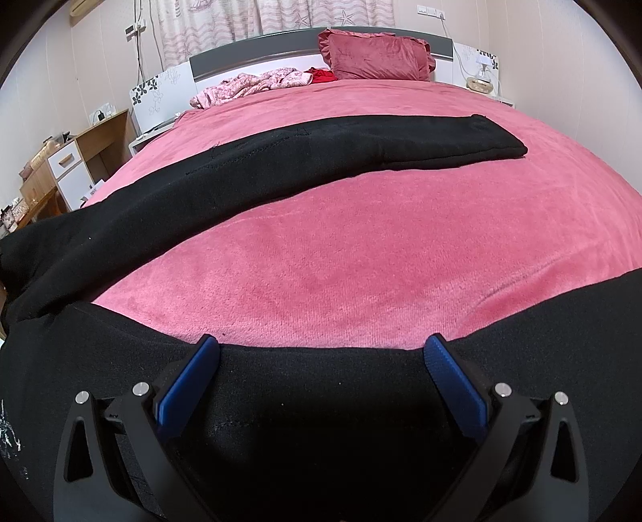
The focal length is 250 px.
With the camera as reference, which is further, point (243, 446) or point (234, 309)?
point (234, 309)

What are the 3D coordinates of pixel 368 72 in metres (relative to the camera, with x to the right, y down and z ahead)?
(0.297, -1.207, 1.130)

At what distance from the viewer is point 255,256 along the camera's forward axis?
6.17 inches

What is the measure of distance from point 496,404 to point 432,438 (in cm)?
3.4

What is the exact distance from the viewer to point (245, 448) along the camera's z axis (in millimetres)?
76

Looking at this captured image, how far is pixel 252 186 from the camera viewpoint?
0.634ft

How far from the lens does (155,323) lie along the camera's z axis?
0.13 meters

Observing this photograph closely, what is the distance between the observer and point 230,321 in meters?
0.12

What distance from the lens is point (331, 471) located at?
0.07 metres

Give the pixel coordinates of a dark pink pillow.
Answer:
(377, 54)

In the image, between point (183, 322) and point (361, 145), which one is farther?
point (361, 145)

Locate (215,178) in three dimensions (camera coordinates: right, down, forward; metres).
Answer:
(-0.089, -0.079, 0.189)

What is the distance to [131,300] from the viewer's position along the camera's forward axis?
0.465 feet

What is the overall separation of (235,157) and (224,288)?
0.13m

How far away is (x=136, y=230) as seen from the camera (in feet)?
0.53

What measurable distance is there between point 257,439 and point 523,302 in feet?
0.52

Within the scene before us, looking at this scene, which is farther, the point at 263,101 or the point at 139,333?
the point at 263,101

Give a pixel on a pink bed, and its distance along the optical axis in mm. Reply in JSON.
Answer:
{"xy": [361, 249], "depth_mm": 152}

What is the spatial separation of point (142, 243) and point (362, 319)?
0.582 ft
